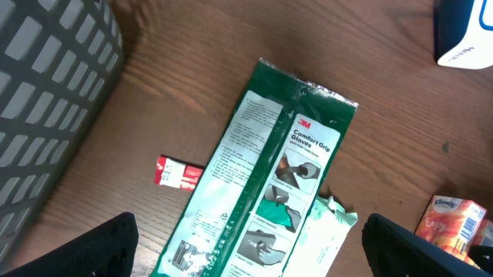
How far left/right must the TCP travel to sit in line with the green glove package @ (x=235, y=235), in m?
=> Left by 0.014 m
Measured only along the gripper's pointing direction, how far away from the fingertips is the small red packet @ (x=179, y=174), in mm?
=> 183 mm
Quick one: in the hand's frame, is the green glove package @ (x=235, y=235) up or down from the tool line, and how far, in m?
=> Down by 0.152 m
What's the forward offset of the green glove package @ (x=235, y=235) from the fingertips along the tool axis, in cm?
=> 13.6 cm
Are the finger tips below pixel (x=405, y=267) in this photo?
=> No
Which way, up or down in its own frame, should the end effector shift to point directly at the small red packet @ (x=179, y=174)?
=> Down
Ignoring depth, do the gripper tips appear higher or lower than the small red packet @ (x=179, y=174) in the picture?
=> Lower
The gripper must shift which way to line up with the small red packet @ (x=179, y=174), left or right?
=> Left
